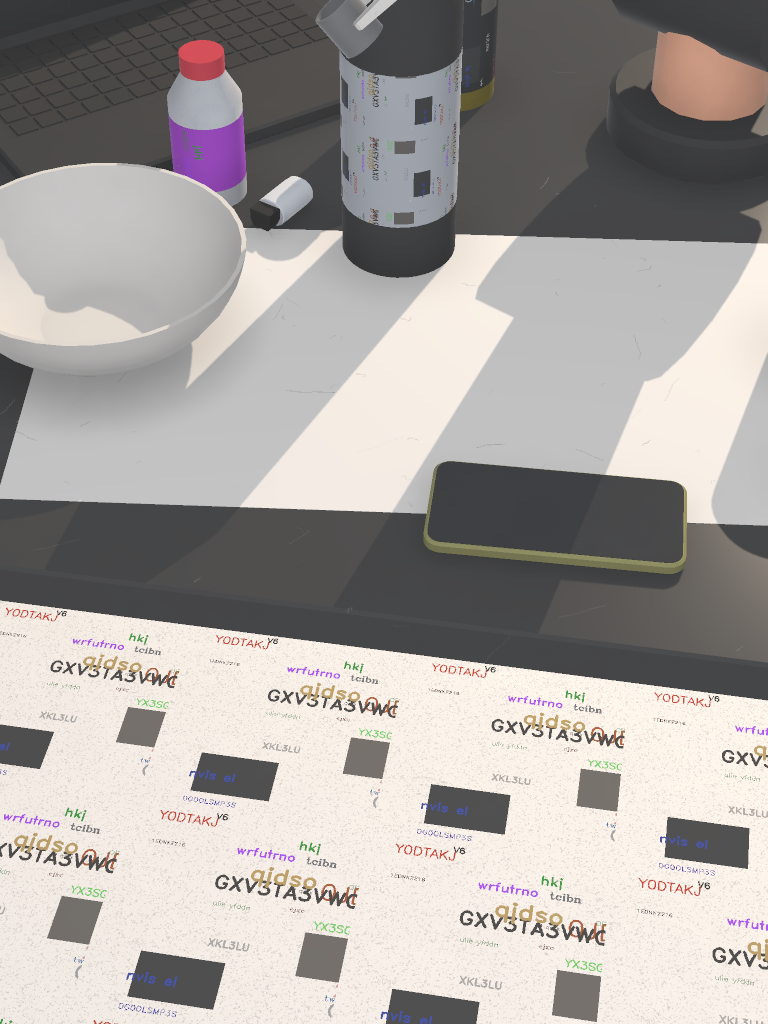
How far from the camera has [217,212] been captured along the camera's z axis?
3.849 feet

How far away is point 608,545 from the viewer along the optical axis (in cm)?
101.9

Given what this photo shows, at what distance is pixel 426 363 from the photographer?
114.6 cm

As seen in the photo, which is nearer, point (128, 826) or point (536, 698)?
point (128, 826)

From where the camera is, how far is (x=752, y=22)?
1.194 metres

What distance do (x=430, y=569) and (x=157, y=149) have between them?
0.443m

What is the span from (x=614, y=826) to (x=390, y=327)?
0.826m

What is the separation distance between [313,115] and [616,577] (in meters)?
0.495

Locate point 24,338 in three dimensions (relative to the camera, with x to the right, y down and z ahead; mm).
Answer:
(-209, -101, 1066)

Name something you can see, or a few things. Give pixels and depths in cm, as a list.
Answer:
- phone (557, 517): 103.5 cm
- bowl (112, 266): 120.5 cm

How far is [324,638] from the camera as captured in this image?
1.012 metres

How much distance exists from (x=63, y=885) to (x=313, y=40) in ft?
2.814

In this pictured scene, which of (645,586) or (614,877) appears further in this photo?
(614,877)

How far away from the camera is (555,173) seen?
4.261 ft

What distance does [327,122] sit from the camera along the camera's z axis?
134.6cm

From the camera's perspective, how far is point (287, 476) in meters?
1.071

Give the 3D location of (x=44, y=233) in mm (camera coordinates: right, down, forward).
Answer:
(-222, -182, 1199)

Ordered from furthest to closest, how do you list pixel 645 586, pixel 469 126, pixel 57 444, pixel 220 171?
pixel 469 126, pixel 220 171, pixel 57 444, pixel 645 586
